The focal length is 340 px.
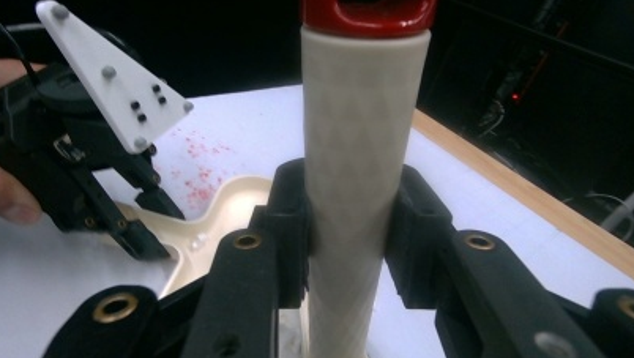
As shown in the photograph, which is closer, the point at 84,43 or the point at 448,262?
the point at 448,262

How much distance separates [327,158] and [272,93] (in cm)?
46.6

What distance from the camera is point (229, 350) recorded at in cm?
4.8

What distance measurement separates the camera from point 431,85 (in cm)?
137.4

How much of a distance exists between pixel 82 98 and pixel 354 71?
0.168 meters

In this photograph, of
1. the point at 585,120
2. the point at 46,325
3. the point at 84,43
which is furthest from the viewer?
the point at 585,120

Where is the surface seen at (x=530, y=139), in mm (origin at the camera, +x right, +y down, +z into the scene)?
(1089, -201, 1739)

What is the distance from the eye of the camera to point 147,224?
257mm

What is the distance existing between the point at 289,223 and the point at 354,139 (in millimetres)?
23

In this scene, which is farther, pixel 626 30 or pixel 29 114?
pixel 626 30

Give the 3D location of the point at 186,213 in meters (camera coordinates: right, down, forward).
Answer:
(-0.115, 0.031, 0.302)

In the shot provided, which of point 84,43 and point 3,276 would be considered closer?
point 84,43

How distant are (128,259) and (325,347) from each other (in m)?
0.193

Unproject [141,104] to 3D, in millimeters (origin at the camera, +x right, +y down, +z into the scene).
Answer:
(-92, -39, 178)

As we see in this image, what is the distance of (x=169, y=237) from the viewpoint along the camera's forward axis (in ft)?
0.879

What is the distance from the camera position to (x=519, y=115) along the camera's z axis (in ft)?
5.872

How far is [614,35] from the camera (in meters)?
1.444

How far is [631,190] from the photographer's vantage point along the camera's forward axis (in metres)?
1.331

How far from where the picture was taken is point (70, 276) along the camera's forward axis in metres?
0.238

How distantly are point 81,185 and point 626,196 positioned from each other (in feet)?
5.852

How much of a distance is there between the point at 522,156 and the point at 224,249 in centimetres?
204.4

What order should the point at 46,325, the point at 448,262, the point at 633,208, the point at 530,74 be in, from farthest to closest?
1. the point at 530,74
2. the point at 633,208
3. the point at 46,325
4. the point at 448,262

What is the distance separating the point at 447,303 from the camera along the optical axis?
7.4 centimetres
